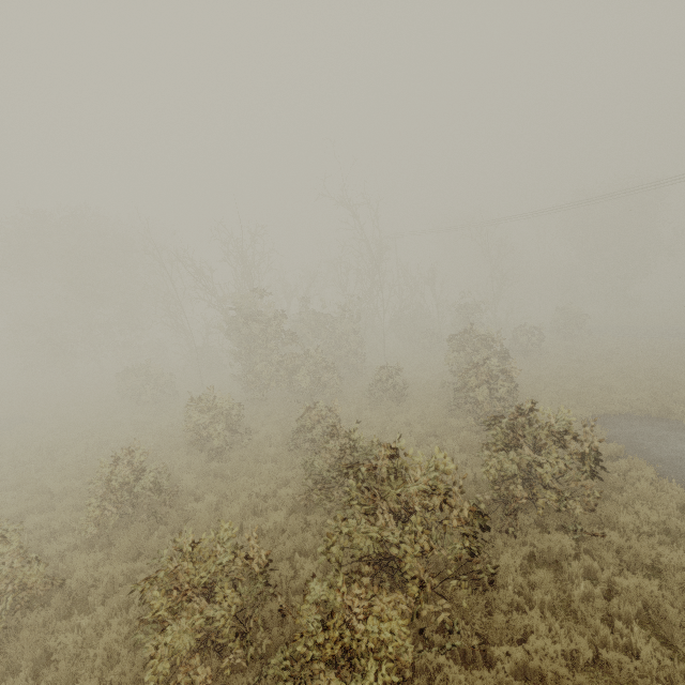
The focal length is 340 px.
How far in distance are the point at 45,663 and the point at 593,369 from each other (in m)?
25.0

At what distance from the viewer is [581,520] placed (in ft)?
25.3

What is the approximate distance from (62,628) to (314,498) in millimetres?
5088

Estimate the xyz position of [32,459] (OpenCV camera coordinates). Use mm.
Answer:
(-12871, 4868, 14227)

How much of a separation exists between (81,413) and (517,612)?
22.4 meters

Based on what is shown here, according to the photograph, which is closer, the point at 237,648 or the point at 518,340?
the point at 237,648

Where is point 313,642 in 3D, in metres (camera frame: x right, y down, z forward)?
(-0.37, 3.74, 4.26)

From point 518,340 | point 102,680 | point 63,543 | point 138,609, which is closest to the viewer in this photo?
point 102,680

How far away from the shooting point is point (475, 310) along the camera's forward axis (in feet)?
88.7

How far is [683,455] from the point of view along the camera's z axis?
35.9 feet

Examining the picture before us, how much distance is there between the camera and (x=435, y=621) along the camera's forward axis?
4777 millimetres

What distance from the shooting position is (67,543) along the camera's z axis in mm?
8930

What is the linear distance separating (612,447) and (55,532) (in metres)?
17.0

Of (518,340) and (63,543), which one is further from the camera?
(518,340)

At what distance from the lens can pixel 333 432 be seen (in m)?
8.95

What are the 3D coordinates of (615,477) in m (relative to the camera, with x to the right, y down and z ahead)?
(7.14, 3.54, 8.95)

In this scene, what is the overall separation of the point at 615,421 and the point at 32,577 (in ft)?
60.8

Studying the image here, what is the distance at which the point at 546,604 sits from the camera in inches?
231

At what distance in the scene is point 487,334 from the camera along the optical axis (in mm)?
17281

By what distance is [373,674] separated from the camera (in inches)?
154

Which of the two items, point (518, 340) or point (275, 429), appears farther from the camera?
point (518, 340)

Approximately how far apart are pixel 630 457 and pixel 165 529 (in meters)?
13.5

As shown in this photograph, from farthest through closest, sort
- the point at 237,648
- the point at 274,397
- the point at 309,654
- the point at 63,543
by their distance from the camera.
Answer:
1. the point at 274,397
2. the point at 63,543
3. the point at 237,648
4. the point at 309,654
